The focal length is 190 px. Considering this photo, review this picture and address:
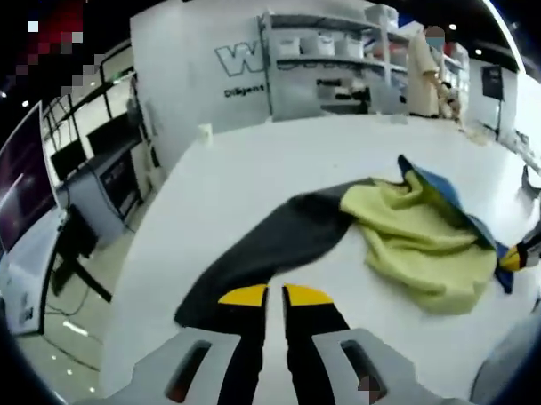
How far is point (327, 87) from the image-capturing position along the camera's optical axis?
232.1 centimetres

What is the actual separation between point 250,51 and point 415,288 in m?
2.792

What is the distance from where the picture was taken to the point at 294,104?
1.721 metres

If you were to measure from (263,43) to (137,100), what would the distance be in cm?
177.2

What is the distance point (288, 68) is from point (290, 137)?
7.017ft

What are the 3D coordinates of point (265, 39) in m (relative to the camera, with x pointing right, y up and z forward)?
(-0.078, 2.173, 1.823)

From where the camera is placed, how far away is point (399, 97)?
1.792 metres

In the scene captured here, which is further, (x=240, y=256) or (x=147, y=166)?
(x=147, y=166)

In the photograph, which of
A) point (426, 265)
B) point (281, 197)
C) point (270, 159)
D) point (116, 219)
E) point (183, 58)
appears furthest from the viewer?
point (183, 58)

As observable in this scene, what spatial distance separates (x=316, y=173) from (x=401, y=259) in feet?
0.938

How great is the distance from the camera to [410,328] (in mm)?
137

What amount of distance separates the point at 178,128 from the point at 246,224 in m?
2.427

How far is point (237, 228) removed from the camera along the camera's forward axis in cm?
32.5

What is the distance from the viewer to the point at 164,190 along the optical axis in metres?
0.492

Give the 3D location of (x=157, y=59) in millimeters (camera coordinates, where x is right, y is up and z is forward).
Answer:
(-1463, 1820, 1564)

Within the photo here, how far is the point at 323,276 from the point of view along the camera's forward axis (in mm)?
226

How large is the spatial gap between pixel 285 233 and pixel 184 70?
8.474ft

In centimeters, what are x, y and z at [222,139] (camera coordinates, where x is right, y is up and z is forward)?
(-21.7, 28.4, 80.9)

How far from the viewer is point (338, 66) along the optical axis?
215.1 cm

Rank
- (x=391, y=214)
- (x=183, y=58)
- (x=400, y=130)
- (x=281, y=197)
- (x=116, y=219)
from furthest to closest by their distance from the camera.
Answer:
(x=183, y=58) > (x=116, y=219) > (x=400, y=130) > (x=281, y=197) > (x=391, y=214)

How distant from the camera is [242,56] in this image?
1.947m

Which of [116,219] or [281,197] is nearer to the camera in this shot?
[281,197]

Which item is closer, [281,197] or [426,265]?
[426,265]
